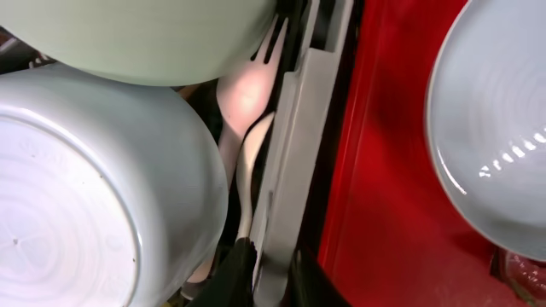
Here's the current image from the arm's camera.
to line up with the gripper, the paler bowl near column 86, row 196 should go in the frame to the right.
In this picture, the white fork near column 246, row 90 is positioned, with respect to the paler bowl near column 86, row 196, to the right.
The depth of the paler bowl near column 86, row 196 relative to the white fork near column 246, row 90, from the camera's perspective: closer.
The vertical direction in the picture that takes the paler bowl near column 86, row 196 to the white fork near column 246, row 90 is up.
